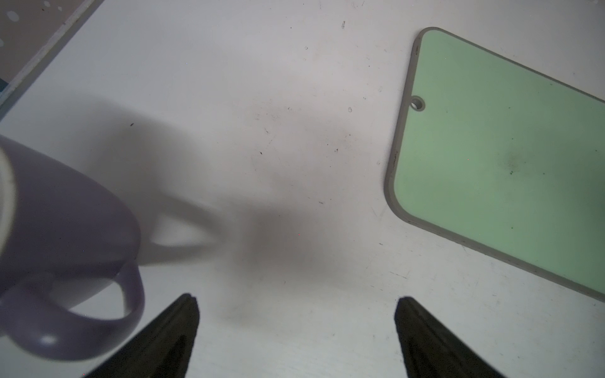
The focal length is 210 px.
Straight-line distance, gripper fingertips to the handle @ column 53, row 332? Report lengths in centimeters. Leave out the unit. 8.4
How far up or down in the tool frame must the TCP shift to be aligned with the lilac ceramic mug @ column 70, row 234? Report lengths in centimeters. up 2.9
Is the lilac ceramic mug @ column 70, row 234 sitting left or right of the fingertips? left
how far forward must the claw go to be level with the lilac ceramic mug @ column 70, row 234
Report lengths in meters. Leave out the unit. 0.011
